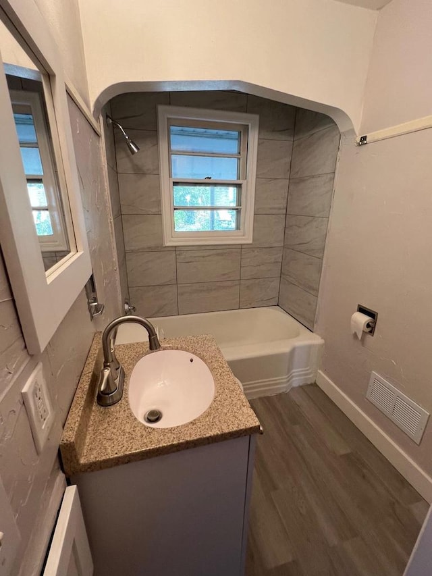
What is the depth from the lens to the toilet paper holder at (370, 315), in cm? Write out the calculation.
Opposite edges: (358, 304), (373, 335)
True size across the line of sight: about 21.9 cm
Apparent size = sqrt((373 - 358)^2 + (335 - 304)^2) = 34 px
Focal length: about 250 px
Distance = focal length * true size / apparent size = 250 * 21.9 / 34 = 161.0 cm
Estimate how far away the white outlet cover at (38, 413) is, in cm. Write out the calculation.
Opposite edges: (41, 363), (38, 453)
True size across the line of sight: about 17.6 cm
Apparent size = sqrt((41 - 38)^2 + (453 - 363)^2) = 90 px
Distance = focal length * true size / apparent size = 250 * 17.6 / 90 = 48.9 cm
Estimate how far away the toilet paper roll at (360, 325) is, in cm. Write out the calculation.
Opposite edges: (370, 317), (358, 339)
True size across the line of sight: about 16.1 cm
Apparent size = sqrt((370 - 358)^2 + (339 - 317)^2) = 25 px
Distance = focal length * true size / apparent size = 250 * 16.1 / 25 = 161.0 cm
